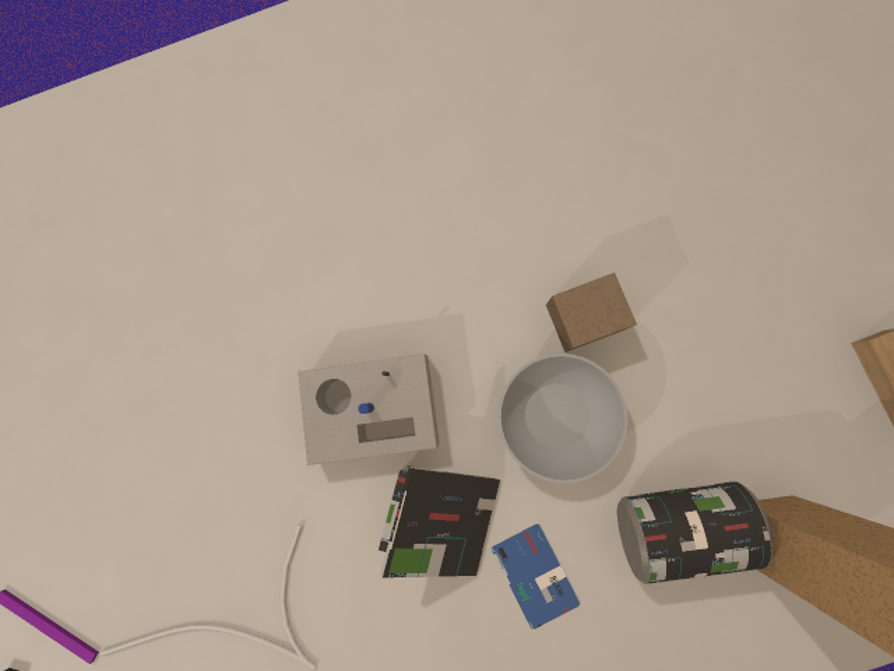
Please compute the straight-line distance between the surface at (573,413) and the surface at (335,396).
~24.5 centimetres
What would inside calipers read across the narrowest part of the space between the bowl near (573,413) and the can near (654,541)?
~3.1 centimetres
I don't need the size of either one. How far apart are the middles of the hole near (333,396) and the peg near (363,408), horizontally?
~3.8 centimetres
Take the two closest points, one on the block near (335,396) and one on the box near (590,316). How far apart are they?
~13.4 centimetres
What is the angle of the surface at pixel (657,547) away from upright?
~87°
